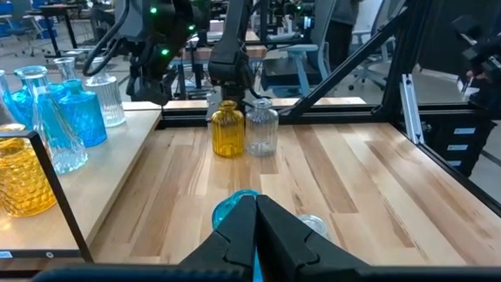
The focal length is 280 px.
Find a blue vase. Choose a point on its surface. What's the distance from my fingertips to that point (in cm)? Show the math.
Where the fingertips would meet: at (258, 209), depth ~ 11.0 cm
Blue vase: at (79, 105), depth ~ 46.5 cm
Ahead = object depth - fingertip depth = 46.5 - 11.0 = 35.5 cm
Right of the fingertips ~ -26.2 cm
Down from the fingertips ~ -10.9 cm
Straight-line distance = sqrt(ahead**2 + right**2 + down**2) = sqrt(35.5**2 + (-26.2)**2 + (-10.9)**2) = 45.4 cm
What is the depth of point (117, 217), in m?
0.403
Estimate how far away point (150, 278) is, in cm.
3.4
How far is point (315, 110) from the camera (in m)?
0.679
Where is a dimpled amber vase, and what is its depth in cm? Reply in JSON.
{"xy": [6, 162], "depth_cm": 31.7}
